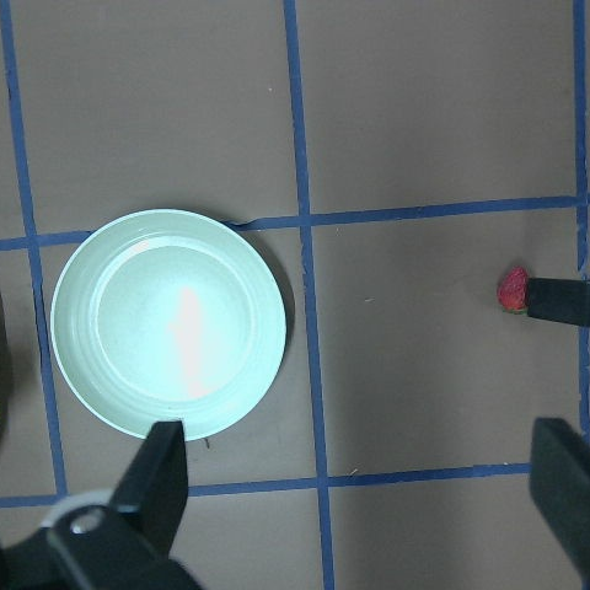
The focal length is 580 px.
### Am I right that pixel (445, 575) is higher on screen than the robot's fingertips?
no

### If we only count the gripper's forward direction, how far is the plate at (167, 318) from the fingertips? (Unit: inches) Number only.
13.1

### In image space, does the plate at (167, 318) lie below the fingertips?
no

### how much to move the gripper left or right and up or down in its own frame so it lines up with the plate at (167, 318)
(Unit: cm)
left: 14.8; down: 5.4

